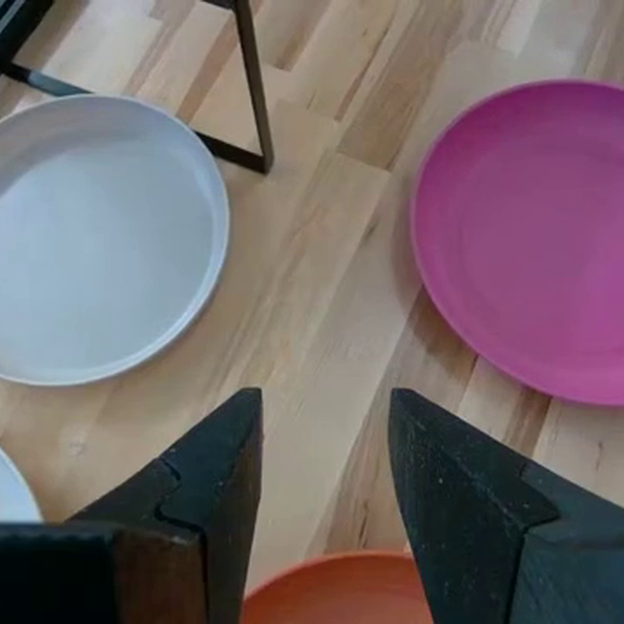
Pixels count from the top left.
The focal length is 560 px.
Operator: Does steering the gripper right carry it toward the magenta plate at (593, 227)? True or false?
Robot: True.
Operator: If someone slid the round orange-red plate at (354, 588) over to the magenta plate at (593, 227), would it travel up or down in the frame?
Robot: Up.
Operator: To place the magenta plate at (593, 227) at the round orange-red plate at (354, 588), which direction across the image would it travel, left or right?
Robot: Left.
